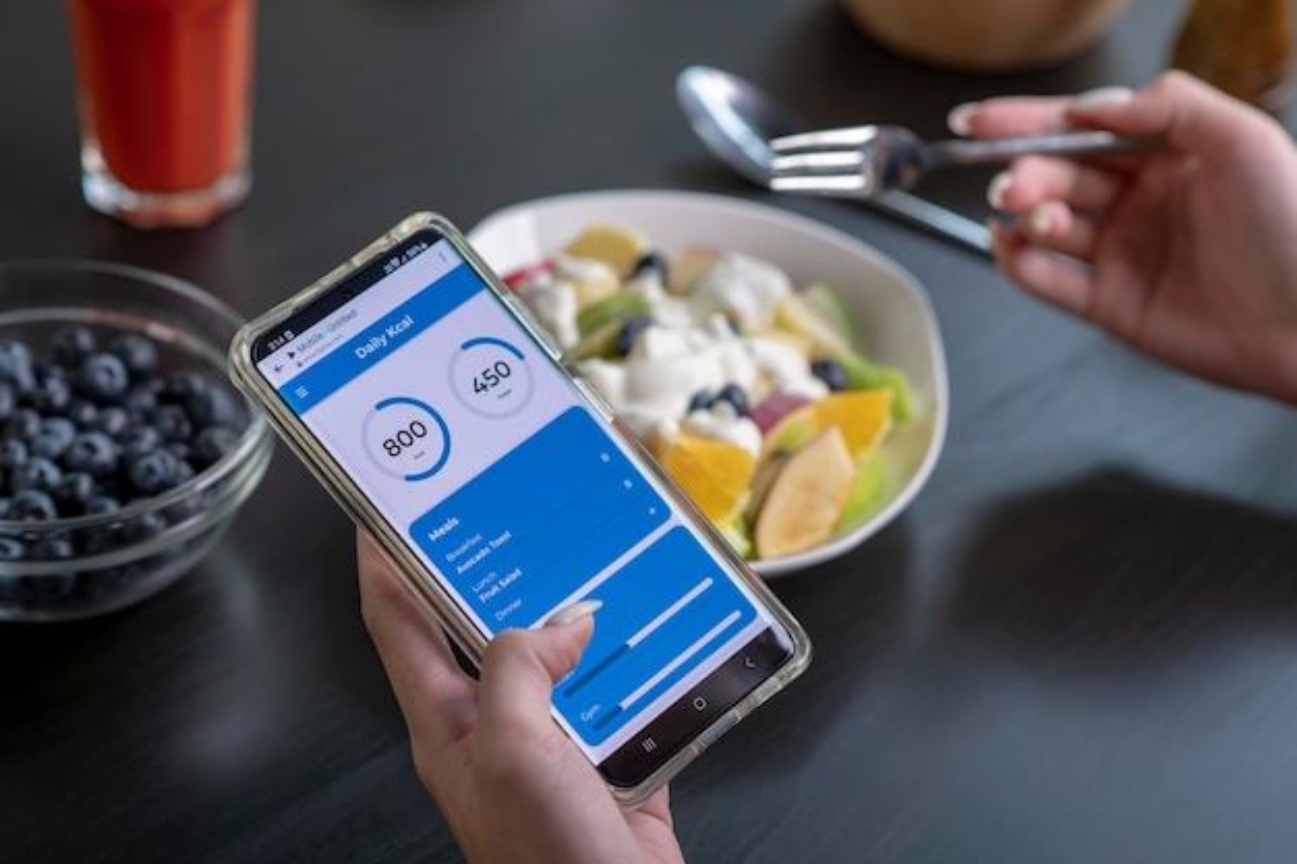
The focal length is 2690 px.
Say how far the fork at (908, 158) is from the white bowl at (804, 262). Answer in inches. 2.9 in.
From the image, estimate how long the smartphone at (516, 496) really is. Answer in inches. 6.6 in.
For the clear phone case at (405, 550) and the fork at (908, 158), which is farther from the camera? The fork.
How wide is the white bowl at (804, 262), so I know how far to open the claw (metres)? 0.167 m.
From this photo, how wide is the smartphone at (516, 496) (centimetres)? 7.4 cm.
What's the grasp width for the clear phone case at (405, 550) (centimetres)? 7.3 cm.
